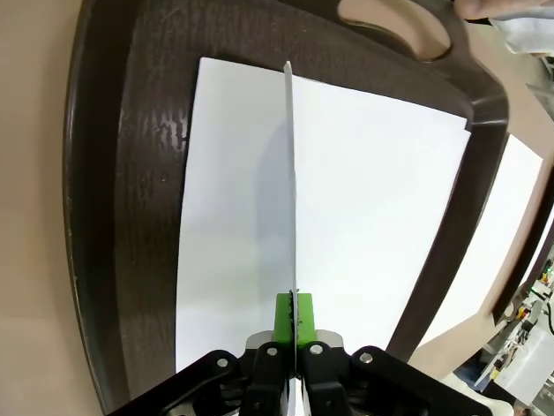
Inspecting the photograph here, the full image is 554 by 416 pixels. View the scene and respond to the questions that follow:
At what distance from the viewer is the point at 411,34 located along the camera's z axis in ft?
0.522

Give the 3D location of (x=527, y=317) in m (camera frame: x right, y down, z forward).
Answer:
(2.077, 0.896, 1.936)

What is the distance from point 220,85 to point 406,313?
0.274 metres

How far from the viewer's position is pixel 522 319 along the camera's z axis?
185.1 cm

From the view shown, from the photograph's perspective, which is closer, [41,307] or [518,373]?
[41,307]

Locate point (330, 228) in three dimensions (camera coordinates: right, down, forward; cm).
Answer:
(3.2, 1.2, 18.8)

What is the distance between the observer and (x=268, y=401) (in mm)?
75

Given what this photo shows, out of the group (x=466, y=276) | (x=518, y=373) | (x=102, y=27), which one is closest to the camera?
(x=102, y=27)

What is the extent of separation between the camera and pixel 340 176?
176 millimetres

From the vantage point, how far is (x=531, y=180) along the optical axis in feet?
1.278

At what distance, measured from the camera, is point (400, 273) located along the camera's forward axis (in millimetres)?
253

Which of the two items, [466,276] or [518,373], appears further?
[518,373]

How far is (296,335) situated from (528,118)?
405 millimetres

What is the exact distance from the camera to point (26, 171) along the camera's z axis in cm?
9.9

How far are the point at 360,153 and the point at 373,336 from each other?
0.189 m

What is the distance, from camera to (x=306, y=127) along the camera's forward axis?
6.02 inches

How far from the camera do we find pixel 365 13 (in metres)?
0.142

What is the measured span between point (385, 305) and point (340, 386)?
7.98 inches

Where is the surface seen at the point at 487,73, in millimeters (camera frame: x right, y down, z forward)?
(152, -97, 181)

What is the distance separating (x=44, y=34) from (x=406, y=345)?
37.0 cm

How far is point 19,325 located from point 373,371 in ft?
0.544

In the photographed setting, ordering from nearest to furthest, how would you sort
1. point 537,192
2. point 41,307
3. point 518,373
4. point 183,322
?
point 41,307
point 183,322
point 537,192
point 518,373

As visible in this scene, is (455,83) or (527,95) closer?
(455,83)
